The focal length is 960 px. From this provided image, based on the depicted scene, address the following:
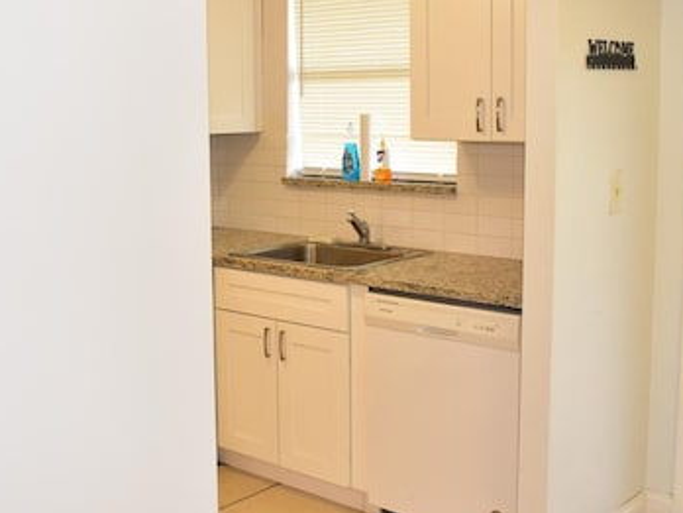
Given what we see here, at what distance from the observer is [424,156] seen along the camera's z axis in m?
4.19

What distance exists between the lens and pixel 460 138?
360 cm

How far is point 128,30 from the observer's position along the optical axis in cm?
180

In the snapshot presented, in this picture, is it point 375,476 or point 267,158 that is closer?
point 375,476

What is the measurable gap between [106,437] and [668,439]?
2559mm

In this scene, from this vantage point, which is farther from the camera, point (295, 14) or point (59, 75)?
point (295, 14)

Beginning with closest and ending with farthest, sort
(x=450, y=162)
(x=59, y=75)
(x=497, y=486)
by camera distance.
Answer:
(x=59, y=75)
(x=497, y=486)
(x=450, y=162)

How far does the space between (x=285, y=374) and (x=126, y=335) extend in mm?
2070

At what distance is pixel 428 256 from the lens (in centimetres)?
399

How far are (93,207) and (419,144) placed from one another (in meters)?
2.58

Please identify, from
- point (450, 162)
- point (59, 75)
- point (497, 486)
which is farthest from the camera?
point (450, 162)

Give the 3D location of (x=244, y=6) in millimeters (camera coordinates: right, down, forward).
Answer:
(-456, -1171, 4456)

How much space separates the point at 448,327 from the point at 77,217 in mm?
1853

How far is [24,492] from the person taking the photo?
1732 mm

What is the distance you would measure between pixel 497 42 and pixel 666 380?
1425mm

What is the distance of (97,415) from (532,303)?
167 centimetres

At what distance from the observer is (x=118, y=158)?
5.94ft

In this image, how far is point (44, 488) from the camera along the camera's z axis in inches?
69.4

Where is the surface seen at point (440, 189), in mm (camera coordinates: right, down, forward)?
(410, -279, 4029)

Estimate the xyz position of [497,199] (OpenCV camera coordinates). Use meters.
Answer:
(0.62, -0.23, 3.91)

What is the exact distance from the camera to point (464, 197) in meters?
4.00

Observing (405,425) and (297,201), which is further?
(297,201)

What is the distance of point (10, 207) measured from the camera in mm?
1658
